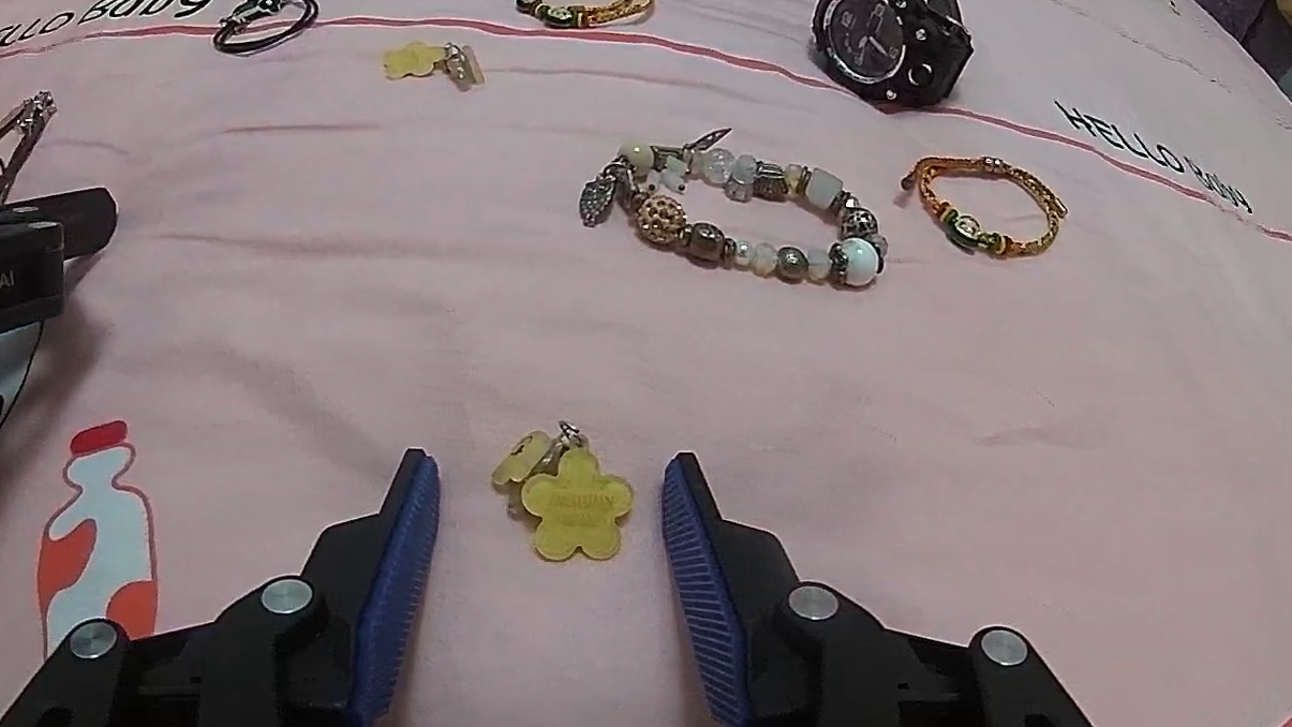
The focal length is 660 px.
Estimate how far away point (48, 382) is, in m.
0.12
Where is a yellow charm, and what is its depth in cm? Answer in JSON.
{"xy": [577, 509], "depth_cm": 11.3}
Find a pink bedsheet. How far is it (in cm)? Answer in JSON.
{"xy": [1101, 446], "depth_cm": 12.3}
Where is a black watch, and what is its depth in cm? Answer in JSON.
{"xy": [893, 40], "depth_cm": 20.6}
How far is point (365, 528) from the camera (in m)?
0.09
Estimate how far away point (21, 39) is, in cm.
23.3
